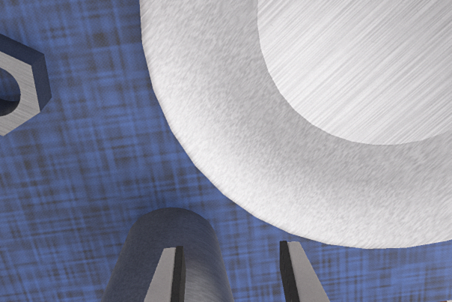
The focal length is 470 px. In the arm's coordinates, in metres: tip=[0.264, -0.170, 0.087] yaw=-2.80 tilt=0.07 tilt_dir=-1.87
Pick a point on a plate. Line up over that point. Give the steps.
Plate: at (310, 80)
Going straight down, the gripper lands at: (213, 100)
Error right in the picture: about 0.049 m
Error up in the picture: about 0.003 m
Picture right, in the arm's axes = (cos(yaw), sin(yaw)) = (cos(-2.80), sin(-2.80)) = (-0.942, -0.335)
Picture up, in the arm's axes = (-sin(yaw), cos(yaw)) = (0.335, -0.942)
Move = error right * picture right + error up * picture up = 0.049 * (-0.942, -0.335) + 0.003 * (0.335, -0.942) = (-0.045, -0.019) m
Goal = tip + move = (0.264, -0.170) + (-0.045, -0.019) = (0.219, -0.189) m
Length of the move = sqrt((-0.045)^2 + (-0.019)^2) = 0.049 m
Lined up to begin with (within 0.02 m)? 0.049 >= 0.02, so no
